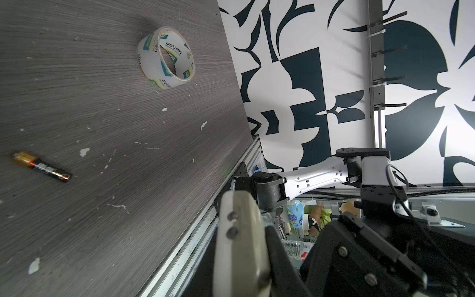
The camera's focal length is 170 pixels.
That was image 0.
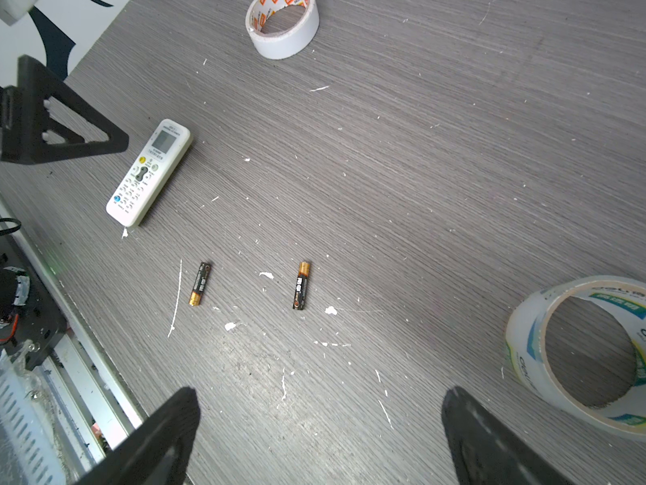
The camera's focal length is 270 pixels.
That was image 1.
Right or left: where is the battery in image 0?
left
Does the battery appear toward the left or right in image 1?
left
